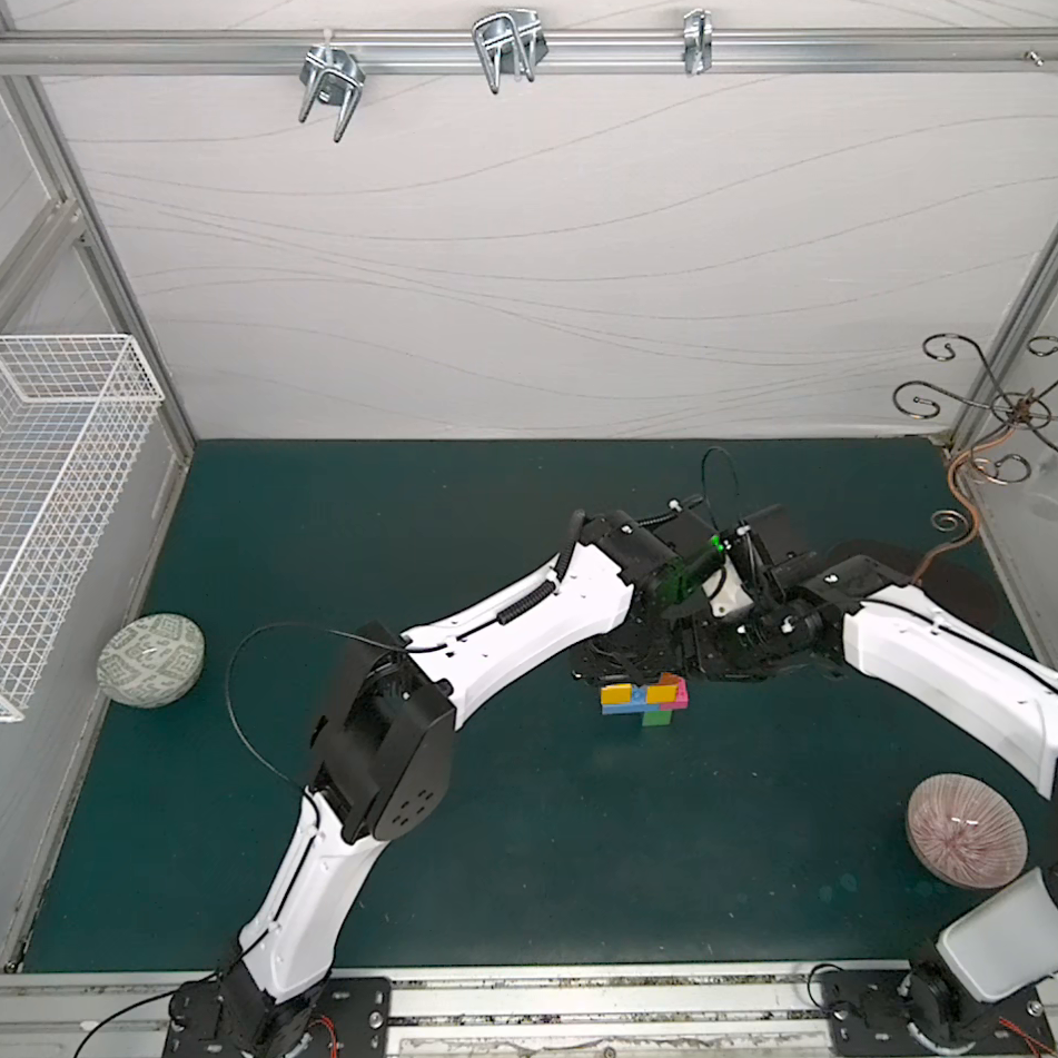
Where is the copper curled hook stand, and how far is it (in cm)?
(1009, 415), 82.4 cm
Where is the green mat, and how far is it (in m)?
(847, 816), 0.865 m
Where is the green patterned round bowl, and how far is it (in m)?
(146, 661), 0.978 m
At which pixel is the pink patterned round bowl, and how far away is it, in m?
(956, 821), 0.847 m
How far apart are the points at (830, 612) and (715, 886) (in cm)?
37.8
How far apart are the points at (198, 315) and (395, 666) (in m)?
0.744
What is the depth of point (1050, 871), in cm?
48.6
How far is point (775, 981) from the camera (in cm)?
78.4
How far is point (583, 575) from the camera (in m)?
0.615
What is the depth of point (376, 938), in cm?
80.4
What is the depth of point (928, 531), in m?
0.969
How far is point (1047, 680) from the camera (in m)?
0.509
